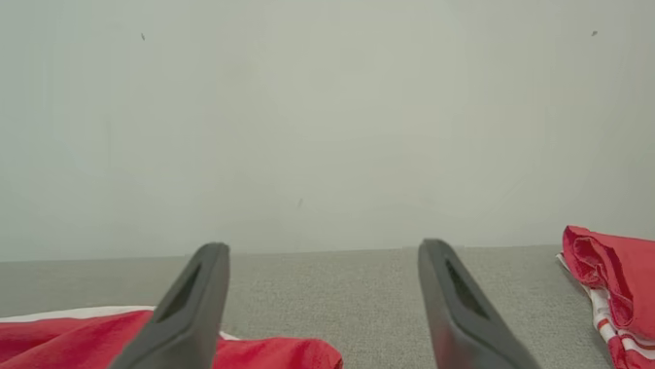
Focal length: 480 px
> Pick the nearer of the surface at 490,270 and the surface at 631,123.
The surface at 490,270.
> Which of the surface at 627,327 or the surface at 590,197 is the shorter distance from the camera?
The surface at 627,327.
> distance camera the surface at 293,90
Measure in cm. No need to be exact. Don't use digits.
Sixty-five centimetres.
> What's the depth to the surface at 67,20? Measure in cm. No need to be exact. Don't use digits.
Sixty-seven centimetres.
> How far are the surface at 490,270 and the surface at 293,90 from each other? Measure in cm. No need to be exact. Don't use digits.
Thirty-six centimetres.
